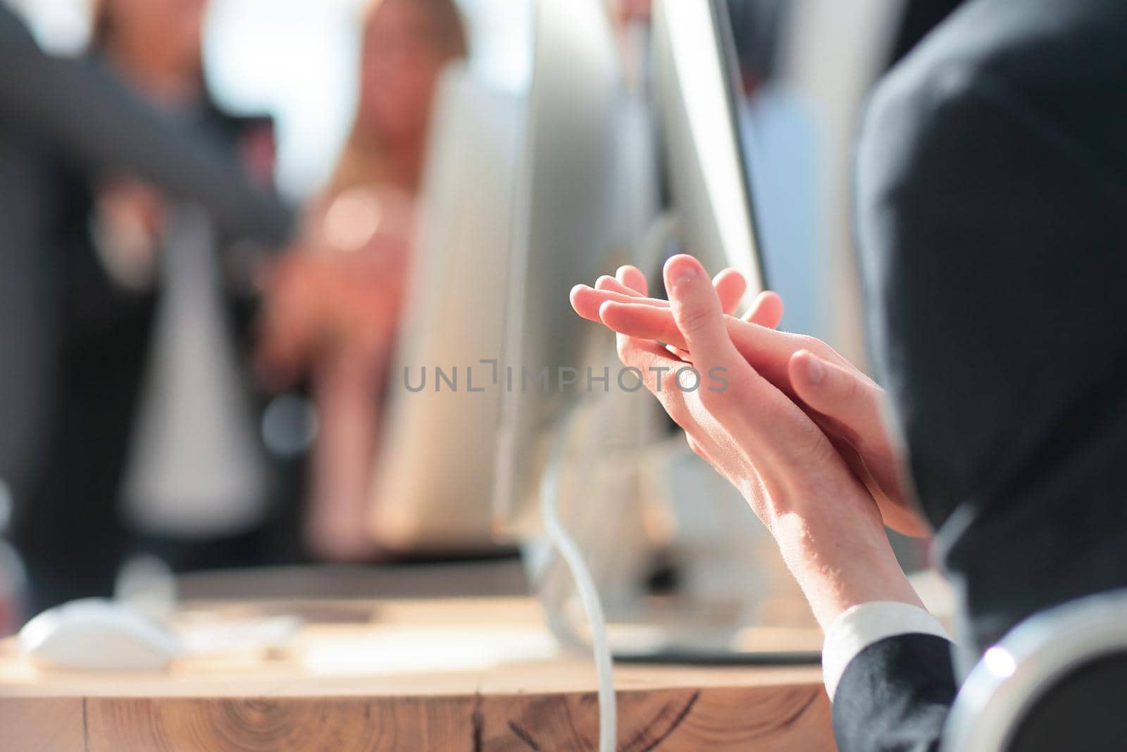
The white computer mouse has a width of 4.9 centimetres.
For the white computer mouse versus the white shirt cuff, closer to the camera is the white shirt cuff.
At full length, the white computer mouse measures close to 11.4 centimetres.
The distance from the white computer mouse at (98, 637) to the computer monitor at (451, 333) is 38.6 centimetres.
